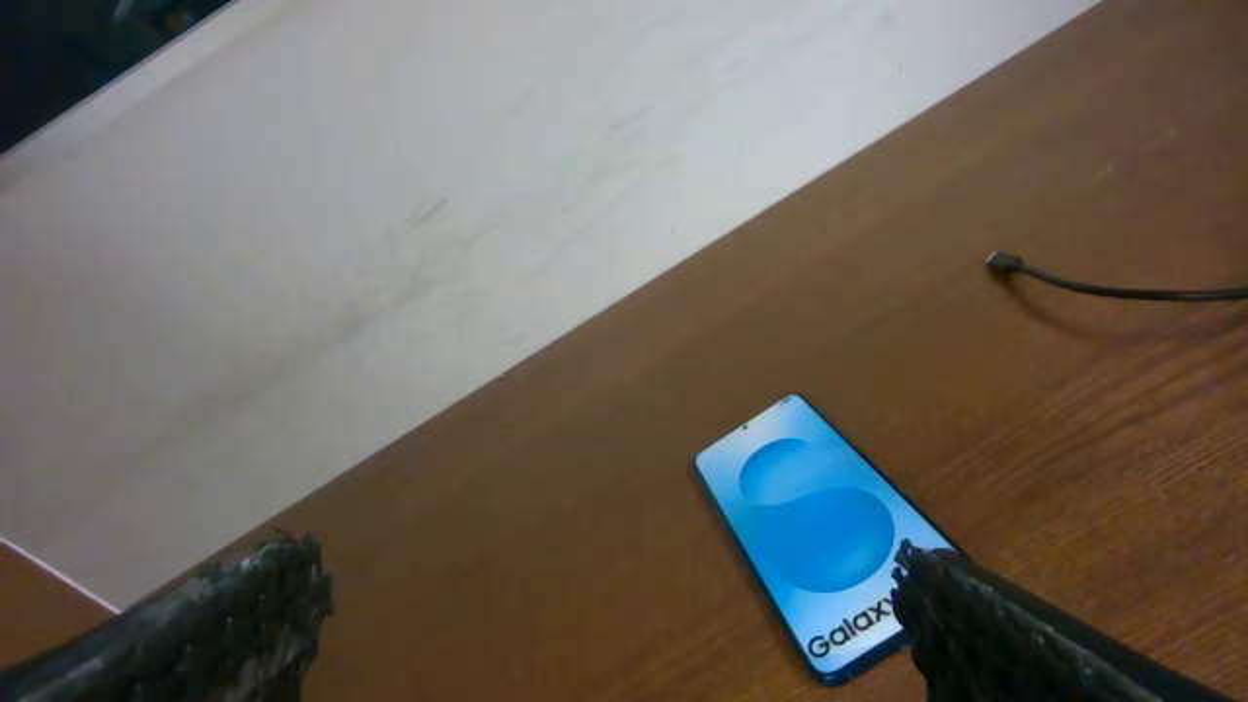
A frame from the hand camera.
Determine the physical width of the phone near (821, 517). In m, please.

0.074 meters or so.

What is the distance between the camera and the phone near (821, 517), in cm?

The phone near (821, 517) sits about 29.5 centimeters away.

